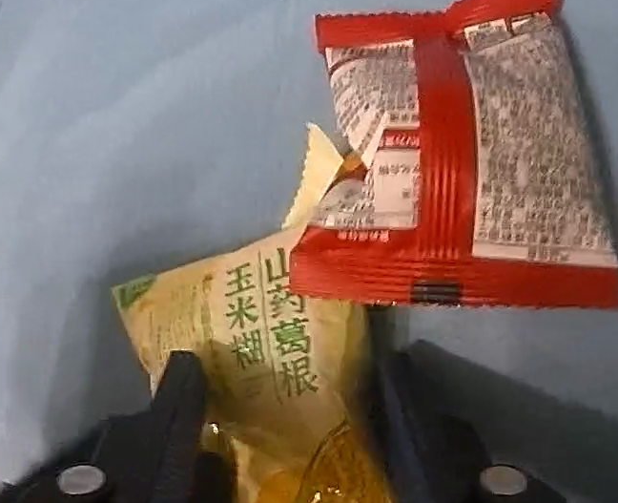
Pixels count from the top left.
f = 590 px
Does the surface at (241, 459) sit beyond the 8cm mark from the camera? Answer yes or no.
yes
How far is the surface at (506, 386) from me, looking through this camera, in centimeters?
11cm
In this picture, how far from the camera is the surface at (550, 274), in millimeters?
102mm
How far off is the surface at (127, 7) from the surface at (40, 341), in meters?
0.15m
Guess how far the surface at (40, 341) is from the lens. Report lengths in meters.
0.19m
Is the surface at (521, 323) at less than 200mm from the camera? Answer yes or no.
yes
